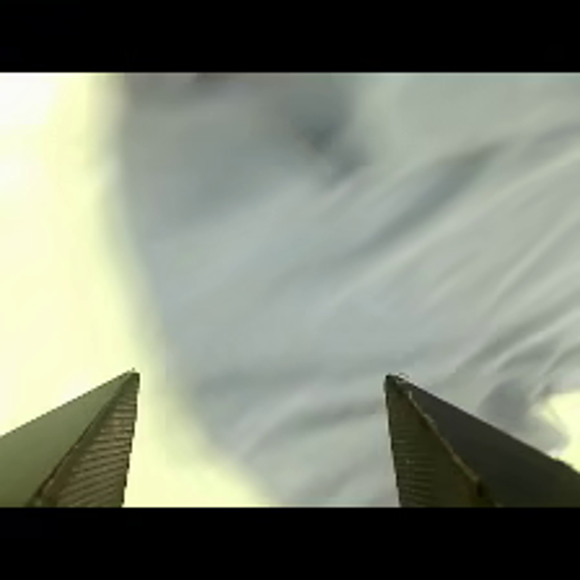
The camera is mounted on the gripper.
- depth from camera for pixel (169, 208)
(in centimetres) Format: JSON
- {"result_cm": 21.4}
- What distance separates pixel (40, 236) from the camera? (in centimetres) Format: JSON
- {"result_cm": 20.0}
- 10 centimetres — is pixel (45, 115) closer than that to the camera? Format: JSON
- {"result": false}
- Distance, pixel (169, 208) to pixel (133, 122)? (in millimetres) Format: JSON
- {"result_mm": 33}
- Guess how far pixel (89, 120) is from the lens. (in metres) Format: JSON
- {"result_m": 0.186}
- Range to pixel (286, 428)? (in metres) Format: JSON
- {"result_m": 0.309}
